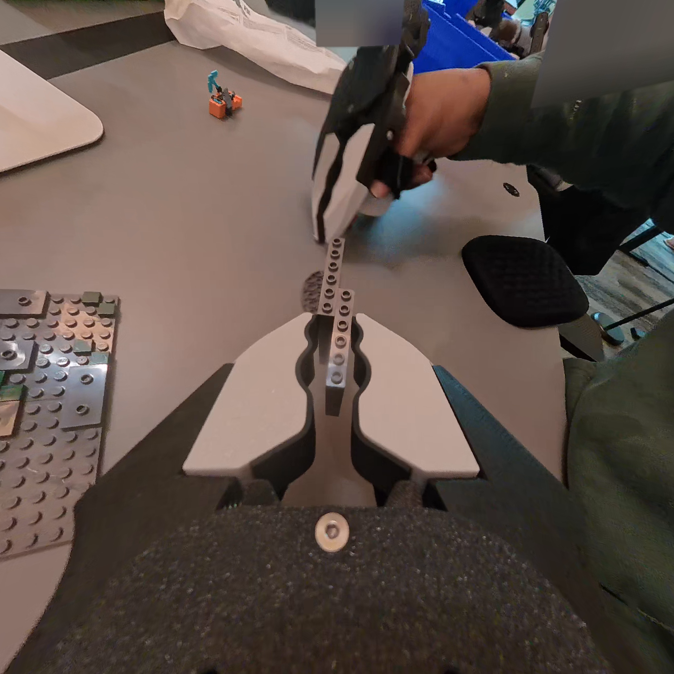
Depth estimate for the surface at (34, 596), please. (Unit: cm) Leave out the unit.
11.5
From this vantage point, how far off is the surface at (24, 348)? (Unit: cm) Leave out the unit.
14.5
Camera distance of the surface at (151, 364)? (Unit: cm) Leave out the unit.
17.0
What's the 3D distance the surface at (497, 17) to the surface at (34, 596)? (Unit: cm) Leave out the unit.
136.2
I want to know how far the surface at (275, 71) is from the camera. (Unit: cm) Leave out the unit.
37.1
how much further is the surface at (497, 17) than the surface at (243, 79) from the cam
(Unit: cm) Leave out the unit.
45.5
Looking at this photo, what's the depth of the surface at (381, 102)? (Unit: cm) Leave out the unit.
20.7
